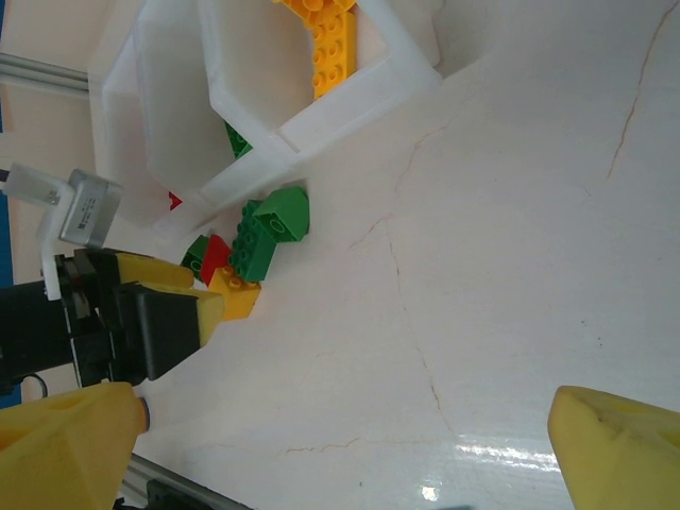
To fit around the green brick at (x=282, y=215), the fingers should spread 40 mm.
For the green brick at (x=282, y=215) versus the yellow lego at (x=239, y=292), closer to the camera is the green brick.
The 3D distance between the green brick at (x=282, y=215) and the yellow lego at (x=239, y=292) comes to 94 mm.
